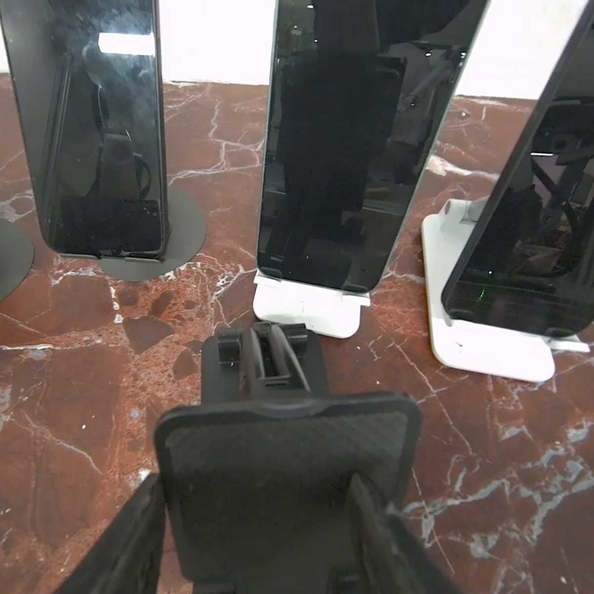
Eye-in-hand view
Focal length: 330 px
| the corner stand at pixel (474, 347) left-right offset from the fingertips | right: 5.0 in |
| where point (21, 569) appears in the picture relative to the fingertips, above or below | below |
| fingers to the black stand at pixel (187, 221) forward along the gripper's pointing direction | 7.4 in |
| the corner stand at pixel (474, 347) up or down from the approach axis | down |
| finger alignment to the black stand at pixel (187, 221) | left: 2.1 in, up: 0.9 in |
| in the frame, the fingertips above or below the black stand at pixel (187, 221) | below |
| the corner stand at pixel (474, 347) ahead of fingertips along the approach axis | 4.0 in |
